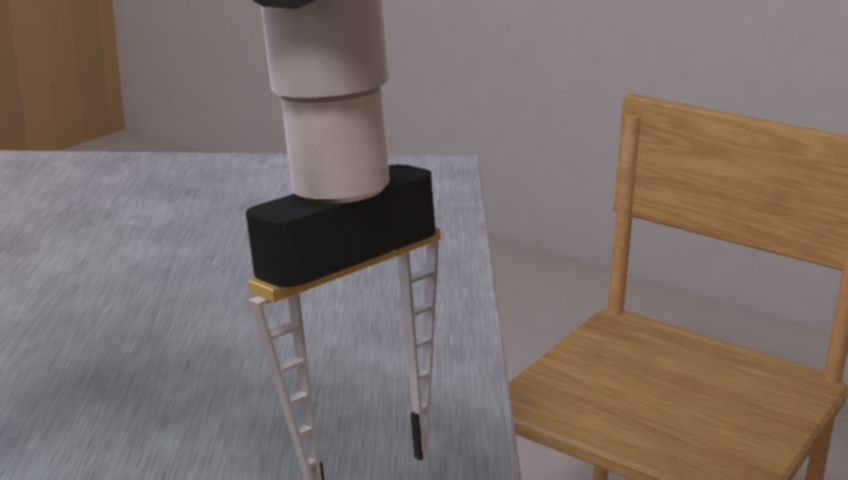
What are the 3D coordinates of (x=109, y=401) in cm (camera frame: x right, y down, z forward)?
(-22.0, 11.3, 79.3)

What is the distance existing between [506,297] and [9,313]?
2.21 m

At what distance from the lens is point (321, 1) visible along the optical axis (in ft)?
1.44

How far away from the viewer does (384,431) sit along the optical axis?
0.76m

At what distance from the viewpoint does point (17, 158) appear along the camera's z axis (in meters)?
1.24

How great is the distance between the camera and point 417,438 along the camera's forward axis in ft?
1.81

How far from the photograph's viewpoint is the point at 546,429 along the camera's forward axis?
1.65m

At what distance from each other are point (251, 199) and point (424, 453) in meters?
0.63

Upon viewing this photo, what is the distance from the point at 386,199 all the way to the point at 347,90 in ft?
0.19

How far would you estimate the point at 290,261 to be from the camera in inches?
18.17

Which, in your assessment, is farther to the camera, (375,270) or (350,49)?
(375,270)

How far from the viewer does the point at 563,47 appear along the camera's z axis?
308.1cm

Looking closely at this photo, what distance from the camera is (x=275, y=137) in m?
3.85

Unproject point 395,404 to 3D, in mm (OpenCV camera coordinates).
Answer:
(-20, 115, 793)

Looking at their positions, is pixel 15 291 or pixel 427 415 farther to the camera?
pixel 15 291

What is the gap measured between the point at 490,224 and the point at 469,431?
267.5 centimetres

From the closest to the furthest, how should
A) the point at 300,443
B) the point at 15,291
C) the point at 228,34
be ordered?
1. the point at 300,443
2. the point at 15,291
3. the point at 228,34

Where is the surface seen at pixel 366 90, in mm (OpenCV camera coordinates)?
(-23, -60, 457)

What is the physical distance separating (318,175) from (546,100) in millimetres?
2753

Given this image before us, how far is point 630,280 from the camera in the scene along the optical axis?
10.345 feet

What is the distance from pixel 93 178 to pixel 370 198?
77.9cm

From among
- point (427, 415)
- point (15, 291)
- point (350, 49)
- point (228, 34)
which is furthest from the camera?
point (228, 34)

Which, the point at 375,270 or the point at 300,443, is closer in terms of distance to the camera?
the point at 300,443
